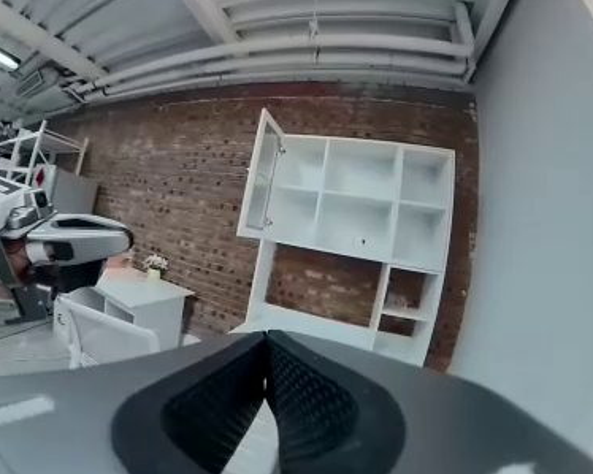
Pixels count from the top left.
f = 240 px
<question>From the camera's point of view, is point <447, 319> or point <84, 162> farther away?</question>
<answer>Point <84, 162>.</answer>
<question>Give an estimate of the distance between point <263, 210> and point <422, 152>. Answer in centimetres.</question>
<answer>94 centimetres.</answer>
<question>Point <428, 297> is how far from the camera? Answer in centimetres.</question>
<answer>125 centimetres.</answer>
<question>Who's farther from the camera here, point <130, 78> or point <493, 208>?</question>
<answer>Point <130, 78>.</answer>
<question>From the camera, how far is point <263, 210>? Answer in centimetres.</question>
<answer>130 centimetres.</answer>
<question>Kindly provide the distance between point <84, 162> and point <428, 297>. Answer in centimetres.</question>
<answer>365 centimetres.</answer>
